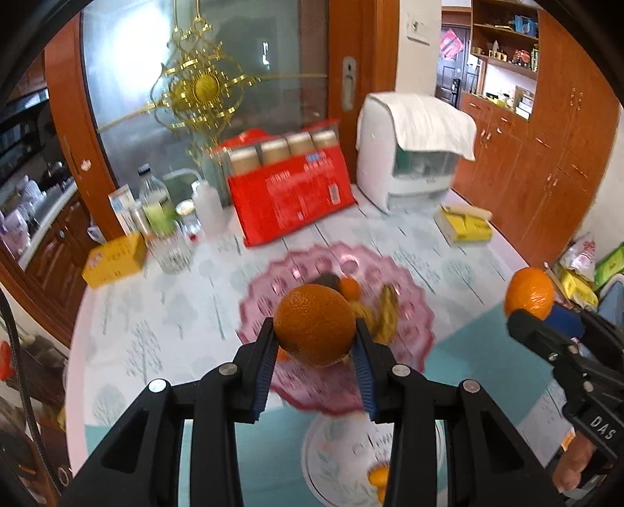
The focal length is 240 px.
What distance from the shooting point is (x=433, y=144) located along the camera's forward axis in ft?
1.366

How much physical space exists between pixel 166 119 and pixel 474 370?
2.696 ft

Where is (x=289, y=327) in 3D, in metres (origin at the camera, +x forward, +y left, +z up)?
(0.098, 0.009, -0.026)

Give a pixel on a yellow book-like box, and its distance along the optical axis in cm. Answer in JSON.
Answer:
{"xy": [465, 227], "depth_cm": 47.2}

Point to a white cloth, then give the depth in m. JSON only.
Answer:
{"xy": [413, 145], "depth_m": 0.406}

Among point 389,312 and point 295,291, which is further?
point 389,312

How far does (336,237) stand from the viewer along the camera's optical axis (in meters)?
0.523

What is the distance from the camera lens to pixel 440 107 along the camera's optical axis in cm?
41.2

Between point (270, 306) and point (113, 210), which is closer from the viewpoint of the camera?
point (270, 306)

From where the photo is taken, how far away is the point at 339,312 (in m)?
0.100

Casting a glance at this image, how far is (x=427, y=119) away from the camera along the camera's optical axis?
0.401 m

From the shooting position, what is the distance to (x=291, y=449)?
249 millimetres

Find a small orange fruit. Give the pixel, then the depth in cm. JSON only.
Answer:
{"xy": [350, 287], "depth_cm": 36.6}

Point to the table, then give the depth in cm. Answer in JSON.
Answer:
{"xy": [156, 312], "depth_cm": 39.1}

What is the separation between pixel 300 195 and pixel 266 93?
0.932ft

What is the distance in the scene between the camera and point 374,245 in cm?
50.5

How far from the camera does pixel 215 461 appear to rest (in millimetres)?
40

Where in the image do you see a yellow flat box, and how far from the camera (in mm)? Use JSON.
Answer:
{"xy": [116, 259], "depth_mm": 424}

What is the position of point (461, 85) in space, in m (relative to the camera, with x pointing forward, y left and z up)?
(1.655, -1.648, 1.952)

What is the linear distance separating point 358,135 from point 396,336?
1.584ft

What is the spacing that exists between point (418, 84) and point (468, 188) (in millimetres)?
1721

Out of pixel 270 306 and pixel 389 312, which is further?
pixel 270 306

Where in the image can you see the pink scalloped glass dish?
(410,312)
